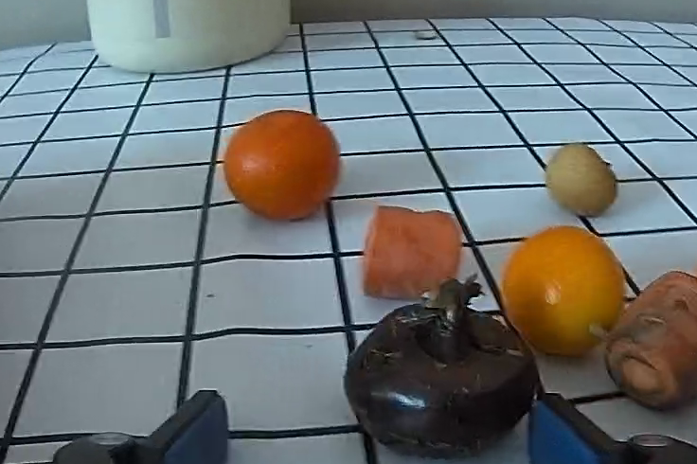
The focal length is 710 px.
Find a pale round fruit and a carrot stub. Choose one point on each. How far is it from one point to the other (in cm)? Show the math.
Pale round fruit: at (580, 183), depth ≈ 25.5 cm
Carrot stub: at (413, 251), depth ≈ 20.7 cm
Gap across the image ≈ 6.9 cm
Depth gap = 25.5 - 20.7 = 4.8 cm
Distance = √(gap across the image² + depth gap²) = √(6.9² + 4.8²) = 8.4 cm
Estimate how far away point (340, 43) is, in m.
0.467
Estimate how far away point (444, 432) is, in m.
0.144
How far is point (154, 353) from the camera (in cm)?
19.8
